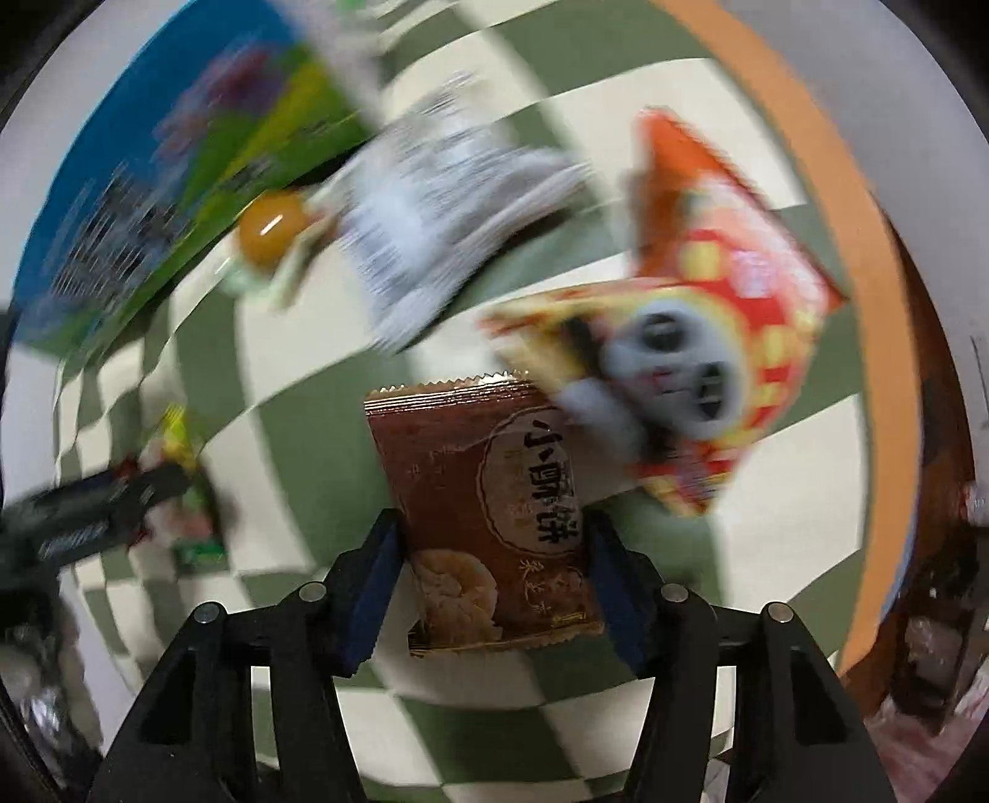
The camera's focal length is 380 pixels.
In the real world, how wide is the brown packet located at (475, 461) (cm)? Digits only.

4.9

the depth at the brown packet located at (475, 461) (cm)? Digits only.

10.1

